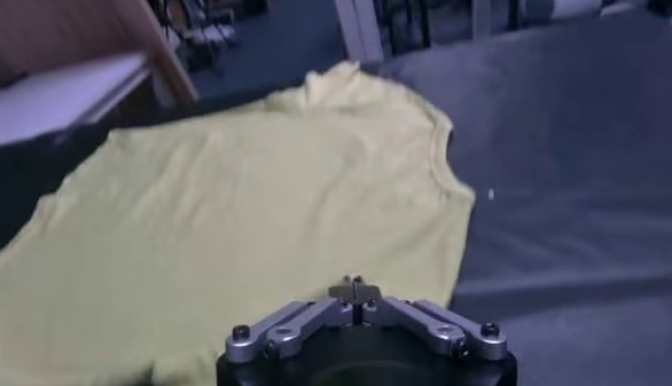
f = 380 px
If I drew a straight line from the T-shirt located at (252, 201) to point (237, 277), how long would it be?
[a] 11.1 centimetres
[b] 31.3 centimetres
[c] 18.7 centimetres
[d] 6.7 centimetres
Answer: a
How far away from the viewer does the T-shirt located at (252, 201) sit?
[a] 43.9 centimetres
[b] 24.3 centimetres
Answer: a
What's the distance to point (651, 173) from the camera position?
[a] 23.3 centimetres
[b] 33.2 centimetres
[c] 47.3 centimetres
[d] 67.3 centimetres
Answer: b
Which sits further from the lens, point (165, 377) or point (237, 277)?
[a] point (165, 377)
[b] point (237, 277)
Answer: b
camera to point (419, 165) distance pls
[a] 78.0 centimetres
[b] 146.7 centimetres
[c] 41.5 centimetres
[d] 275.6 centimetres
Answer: c
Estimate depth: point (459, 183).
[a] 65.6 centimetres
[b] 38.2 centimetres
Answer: b
